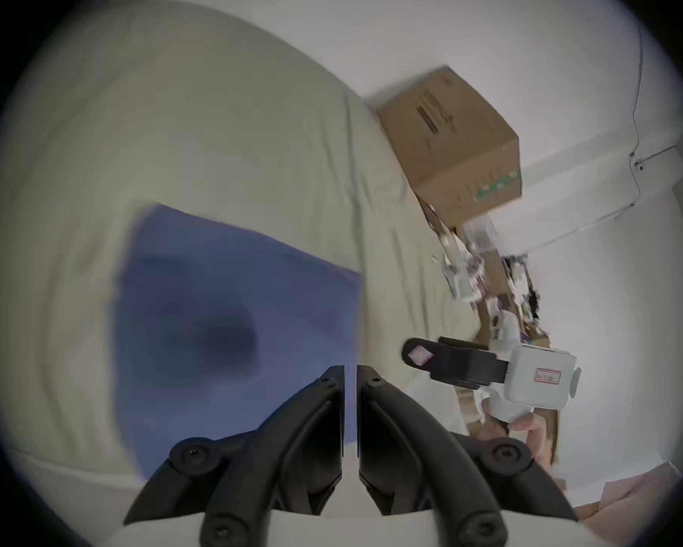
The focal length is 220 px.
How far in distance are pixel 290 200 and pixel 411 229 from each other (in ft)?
1.368

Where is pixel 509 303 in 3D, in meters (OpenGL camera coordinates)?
(1.313, -0.229, -1.355)

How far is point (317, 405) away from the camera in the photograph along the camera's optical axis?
72mm

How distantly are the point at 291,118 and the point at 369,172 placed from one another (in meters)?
0.242

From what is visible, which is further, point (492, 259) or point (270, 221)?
point (492, 259)

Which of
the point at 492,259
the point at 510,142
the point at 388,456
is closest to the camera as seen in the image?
the point at 388,456

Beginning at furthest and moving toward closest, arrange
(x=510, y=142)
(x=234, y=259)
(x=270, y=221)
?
(x=510, y=142) > (x=270, y=221) > (x=234, y=259)

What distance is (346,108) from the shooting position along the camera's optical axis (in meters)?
0.614

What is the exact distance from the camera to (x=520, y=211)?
5.551 ft

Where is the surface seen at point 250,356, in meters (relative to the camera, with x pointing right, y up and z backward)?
(-0.080, -0.072, -0.170)

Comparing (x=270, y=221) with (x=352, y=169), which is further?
(x=352, y=169)

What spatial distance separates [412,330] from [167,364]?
385 millimetres

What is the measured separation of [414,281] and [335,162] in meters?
0.309

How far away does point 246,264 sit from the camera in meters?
0.198

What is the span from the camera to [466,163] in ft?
2.167

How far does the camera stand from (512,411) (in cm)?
16.2

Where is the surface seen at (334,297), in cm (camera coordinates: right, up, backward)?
(-0.9, -3.0, -26.9)

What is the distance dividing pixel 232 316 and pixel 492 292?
1767mm

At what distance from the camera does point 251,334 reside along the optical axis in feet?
0.585

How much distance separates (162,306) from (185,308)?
0.77 inches

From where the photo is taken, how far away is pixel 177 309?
139mm

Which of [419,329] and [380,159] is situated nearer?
[419,329]

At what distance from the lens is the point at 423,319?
44.5 centimetres
